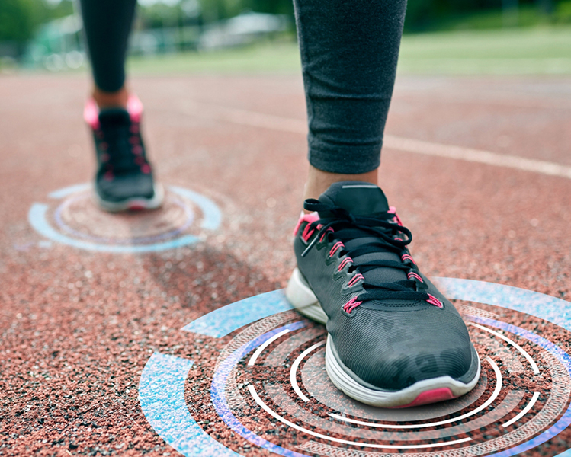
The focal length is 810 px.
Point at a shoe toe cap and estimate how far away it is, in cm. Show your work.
Pixel: (407, 351)
Edge pixels: (340, 356), (471, 348)
Span in pixels = √((471 - 340)² + (356 - 348)²) = 131 px
Physical span ≈ 9.5 cm
Distance from the camera = focal length · physical span / span in pixels = 810 · 9.5 / 131 = 58.7 cm
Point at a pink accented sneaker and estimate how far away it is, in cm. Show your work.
Pixel: (121, 159)
Edge pixels: (110, 109), (133, 209)
Span in pixels = √((133 - 110)² + (209 - 109)²) = 103 px
Physical span ≈ 13.7 cm
Distance from the camera = focal length · physical span / span in pixels = 810 · 13.7 / 103 = 107.7 cm
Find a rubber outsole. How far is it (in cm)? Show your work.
Pixel: (350, 378)
Edge pixels: (286, 297), (449, 399)
Span in pixels = √((449 - 286)² + (399 - 297)²) = 192 px
Physical span ≈ 13.9 cm
Distance from the camera = focal length · physical span / span in pixels = 810 · 13.9 / 192 = 58.6 cm
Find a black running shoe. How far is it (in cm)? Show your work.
Pixel: (377, 303)
Edge pixels: (318, 199), (432, 402)
Span in pixels = √((432 - 318)² + (402 - 199)²) = 233 px
Physical span ≈ 18.0 cm
Distance from the camera = focal length · physical span / span in pixels = 810 · 18.0 / 233 = 62.6 cm
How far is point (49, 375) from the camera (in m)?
0.649
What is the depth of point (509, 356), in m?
0.644
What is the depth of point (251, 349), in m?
0.673
